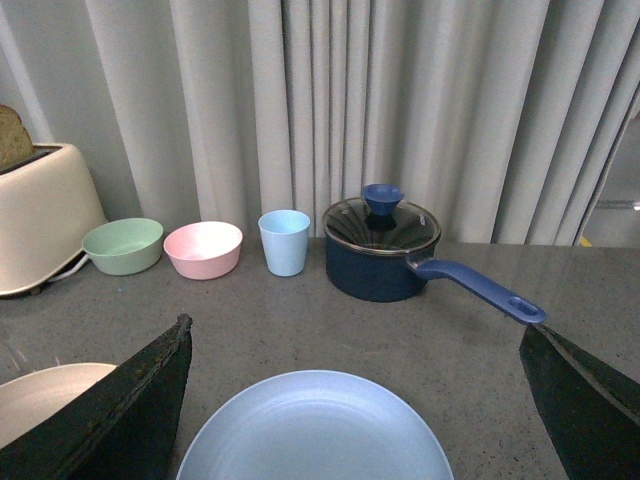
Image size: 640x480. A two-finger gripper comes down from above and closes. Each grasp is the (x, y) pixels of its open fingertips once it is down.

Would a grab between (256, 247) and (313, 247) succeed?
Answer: Yes

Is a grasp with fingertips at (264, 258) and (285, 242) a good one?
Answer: Yes

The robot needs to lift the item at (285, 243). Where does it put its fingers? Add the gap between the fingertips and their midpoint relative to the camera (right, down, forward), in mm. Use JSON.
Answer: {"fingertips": [[259, 251], [314, 247]], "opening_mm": 80, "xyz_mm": [-49, 7, 581]}

